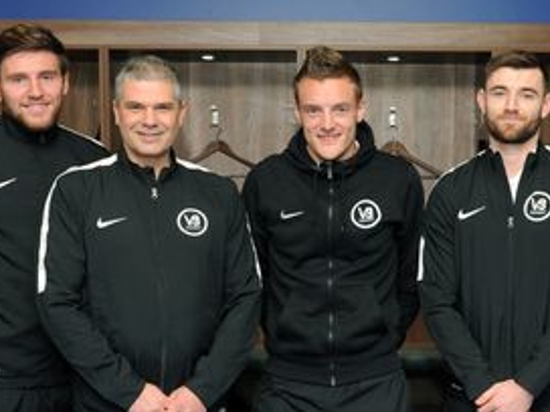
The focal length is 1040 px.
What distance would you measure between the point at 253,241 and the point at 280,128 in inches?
66.3

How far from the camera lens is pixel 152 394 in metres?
2.34

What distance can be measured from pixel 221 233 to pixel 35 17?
2.32 meters

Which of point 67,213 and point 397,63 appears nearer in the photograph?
point 67,213

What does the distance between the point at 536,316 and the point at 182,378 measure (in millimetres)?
849

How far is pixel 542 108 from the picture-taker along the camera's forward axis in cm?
250

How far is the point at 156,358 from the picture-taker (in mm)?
2387

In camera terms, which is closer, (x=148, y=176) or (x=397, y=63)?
(x=148, y=176)

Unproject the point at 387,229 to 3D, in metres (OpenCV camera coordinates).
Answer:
(0.28, 0.06, 2.53)

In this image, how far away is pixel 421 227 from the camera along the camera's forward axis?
261 cm

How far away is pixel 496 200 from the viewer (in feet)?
8.17

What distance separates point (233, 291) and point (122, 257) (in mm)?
274

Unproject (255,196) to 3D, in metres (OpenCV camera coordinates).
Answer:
(-0.05, -0.02, 2.60)

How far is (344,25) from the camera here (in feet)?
12.4

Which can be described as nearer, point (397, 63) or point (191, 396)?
point (191, 396)

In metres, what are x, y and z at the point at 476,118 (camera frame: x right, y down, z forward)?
(0.82, -0.36, 4.19)

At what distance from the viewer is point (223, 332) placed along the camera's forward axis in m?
2.44

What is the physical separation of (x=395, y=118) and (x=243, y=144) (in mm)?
618

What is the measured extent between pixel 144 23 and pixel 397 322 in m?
1.75

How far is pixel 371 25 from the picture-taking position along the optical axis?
378cm

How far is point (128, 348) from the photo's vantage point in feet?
7.85
